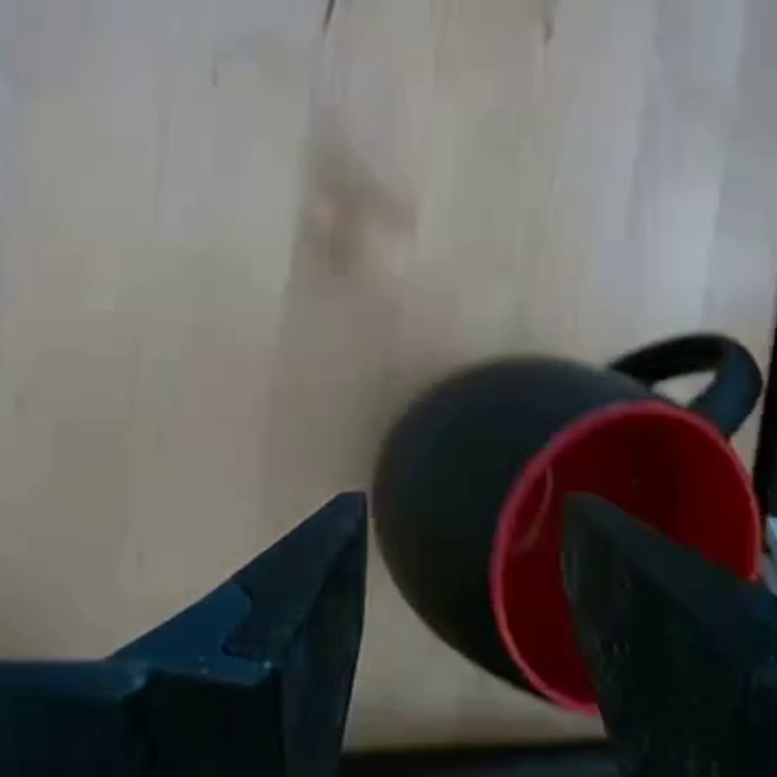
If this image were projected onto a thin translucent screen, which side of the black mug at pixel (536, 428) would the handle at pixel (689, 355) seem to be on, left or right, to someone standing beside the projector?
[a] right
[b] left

[a] right

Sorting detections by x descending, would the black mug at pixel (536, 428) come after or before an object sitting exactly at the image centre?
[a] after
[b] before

[b] before

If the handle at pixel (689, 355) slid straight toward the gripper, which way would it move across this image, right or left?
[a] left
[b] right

[a] left

